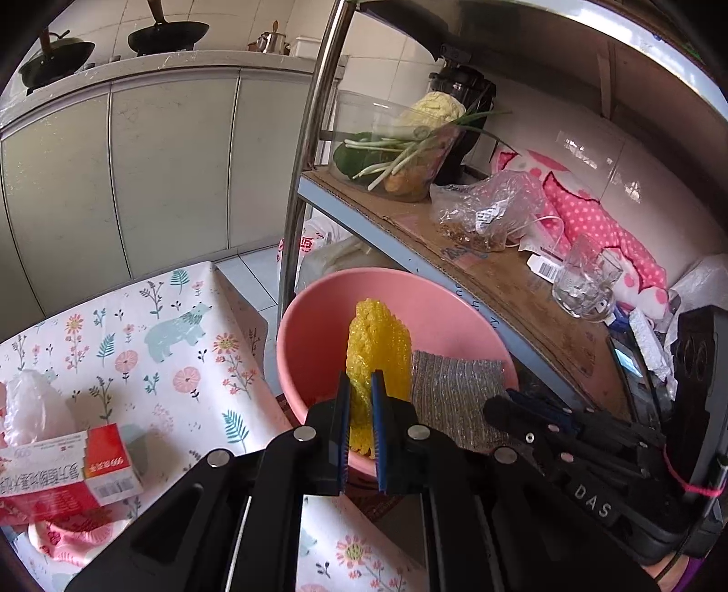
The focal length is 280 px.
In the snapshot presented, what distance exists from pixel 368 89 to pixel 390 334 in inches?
36.64

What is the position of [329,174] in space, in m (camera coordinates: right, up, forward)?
(-0.056, 0.229, 0.437)

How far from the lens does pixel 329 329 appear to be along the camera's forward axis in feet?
0.989

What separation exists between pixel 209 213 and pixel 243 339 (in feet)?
2.658

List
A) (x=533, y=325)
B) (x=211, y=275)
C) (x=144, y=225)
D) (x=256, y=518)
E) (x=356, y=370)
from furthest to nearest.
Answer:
(x=144, y=225), (x=533, y=325), (x=211, y=275), (x=356, y=370), (x=256, y=518)

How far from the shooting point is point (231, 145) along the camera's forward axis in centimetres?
70.2

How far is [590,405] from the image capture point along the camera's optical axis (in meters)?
0.216

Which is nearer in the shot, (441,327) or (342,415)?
(342,415)

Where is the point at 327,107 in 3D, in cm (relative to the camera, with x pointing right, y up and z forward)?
(-6.1, 36.0, 40.3)

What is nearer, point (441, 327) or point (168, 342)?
point (168, 342)

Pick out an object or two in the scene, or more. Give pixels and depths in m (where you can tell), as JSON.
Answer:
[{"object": "glass mug", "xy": [584, 283]}, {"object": "metal shelf", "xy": [455, 254], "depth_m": 0.325}, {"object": "floral tablecloth", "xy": [150, 345], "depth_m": 0.177}, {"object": "cloth", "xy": [455, 391]}, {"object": "clear plastic bag", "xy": [32, 405]}, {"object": "yellow foam net sleeve", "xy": [377, 359]}]

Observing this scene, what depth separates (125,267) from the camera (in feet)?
2.221

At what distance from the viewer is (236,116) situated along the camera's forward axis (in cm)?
64.2

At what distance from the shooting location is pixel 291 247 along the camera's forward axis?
0.569 metres

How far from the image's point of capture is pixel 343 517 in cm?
12.8

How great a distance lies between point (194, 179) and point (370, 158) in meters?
0.639

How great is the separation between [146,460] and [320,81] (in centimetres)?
53.3

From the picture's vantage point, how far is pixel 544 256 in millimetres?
345
